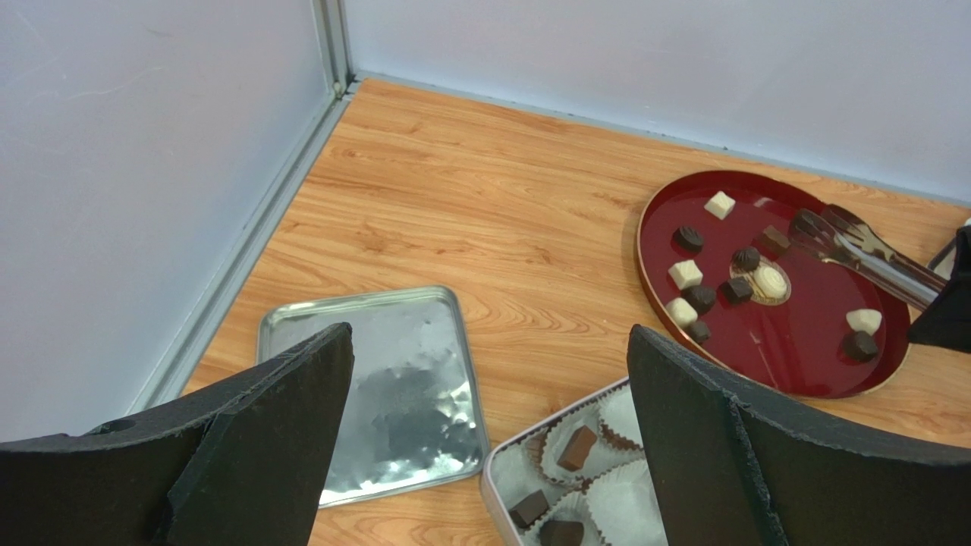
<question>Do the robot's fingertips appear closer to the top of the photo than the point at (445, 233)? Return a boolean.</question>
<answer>False</answer>
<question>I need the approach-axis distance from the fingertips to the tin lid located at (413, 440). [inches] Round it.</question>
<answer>3</answer>
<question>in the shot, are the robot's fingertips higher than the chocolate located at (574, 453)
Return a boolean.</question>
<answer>True</answer>
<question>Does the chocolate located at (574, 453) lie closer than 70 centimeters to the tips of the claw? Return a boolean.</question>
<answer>True</answer>
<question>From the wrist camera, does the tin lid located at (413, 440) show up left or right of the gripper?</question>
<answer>left</answer>
